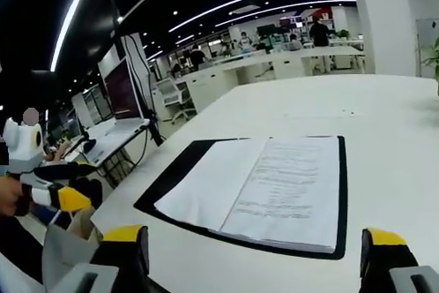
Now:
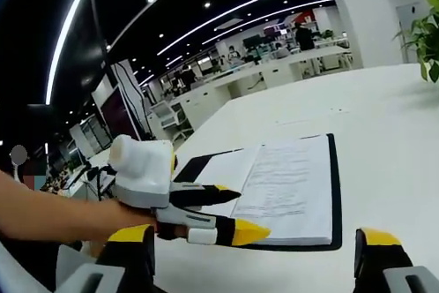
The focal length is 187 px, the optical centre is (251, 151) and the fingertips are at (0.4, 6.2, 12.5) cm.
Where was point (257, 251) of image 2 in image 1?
[258, 252]
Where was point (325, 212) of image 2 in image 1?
[331, 219]
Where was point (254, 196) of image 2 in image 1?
[257, 192]
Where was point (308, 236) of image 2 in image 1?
[312, 243]
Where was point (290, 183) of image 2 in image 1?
[296, 183]
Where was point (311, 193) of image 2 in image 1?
[318, 197]
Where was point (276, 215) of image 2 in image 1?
[279, 216]
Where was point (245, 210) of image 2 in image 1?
[247, 206]
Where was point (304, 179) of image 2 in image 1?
[311, 181]
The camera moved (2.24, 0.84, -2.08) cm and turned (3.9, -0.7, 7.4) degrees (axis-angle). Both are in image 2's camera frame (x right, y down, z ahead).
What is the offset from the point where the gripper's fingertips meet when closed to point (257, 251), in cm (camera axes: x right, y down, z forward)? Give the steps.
Same point in image 1: (258, 252)
Lens distortion: large, but it mostly cancels out here
With the camera's turn undone = (258, 252) rotated by (-3.9, 0.7, -7.4) degrees = (275, 267)
Parallax in x = 275 − 257 = 18 px
Pixels from centre = 275 − 251 = 24 px
Depth = (focal length × move right − pixels from centre × move ahead) / parallax = (187 × 2.24 − 24 × (-2.08)) / 18 = (418.88 − (-49.92)) / 18 = 468.8 / 18 = 26.0 cm
Right of the camera ≈ 1.0 cm
Down from the camera ≈ 15.5 cm
Offset = (right, down, depth) − fingertips = (1.0, 15.5, 26.0) − (0.4, 6.2, 12.5) = (0.6, 9.3, 13.5) cm
Between the fingers? no
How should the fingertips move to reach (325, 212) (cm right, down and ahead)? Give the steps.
Same point in image 1: (331, 219)
Lens distortion: too large to triangulate
Depth ≈ 26.3 cm
Right of the camera ≈ 11.5 cm
Down from the camera ≈ 9.4 cm
Offset = (right, down, depth) − fingertips = (11.5, 9.4, 26.3) − (0.4, 6.2, 12.5) = (11.1, 3.2, 13.8) cm
Between the fingers? no
